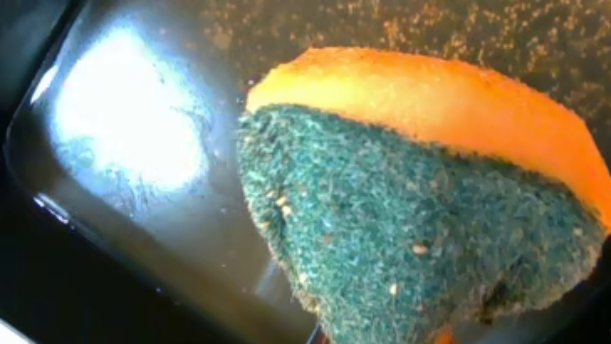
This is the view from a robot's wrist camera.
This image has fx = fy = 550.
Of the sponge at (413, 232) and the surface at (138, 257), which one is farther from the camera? the surface at (138, 257)
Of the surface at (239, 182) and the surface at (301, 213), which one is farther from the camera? the surface at (239, 182)
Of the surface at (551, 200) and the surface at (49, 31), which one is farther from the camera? the surface at (49, 31)
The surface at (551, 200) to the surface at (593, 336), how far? 10.6 cm
